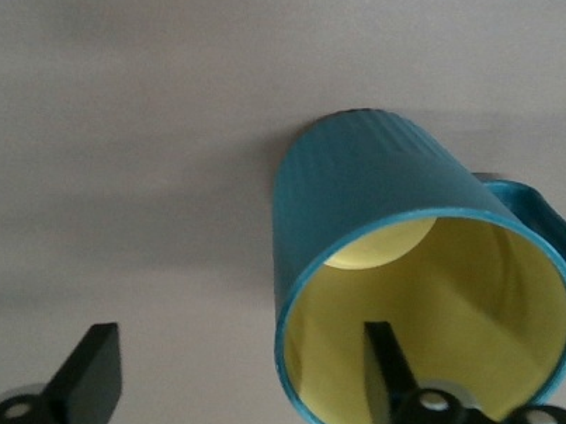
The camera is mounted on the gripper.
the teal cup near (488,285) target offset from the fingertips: right 3.3 in / up 0.3 in / forward 0.9 in
